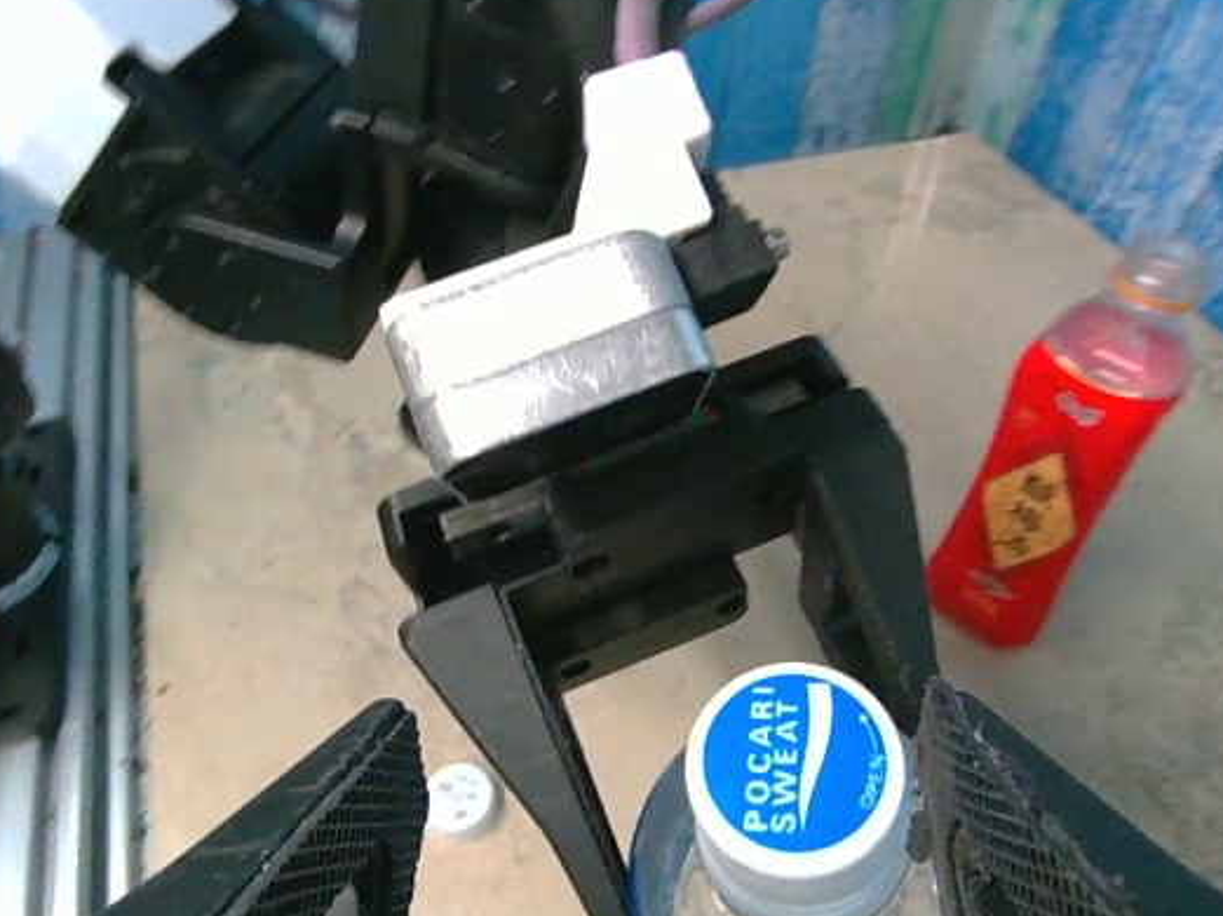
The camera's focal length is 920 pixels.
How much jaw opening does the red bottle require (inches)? 2.1 inches.
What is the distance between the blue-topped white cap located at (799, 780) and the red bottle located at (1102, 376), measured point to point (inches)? 10.8 inches.
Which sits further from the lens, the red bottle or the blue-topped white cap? The red bottle.
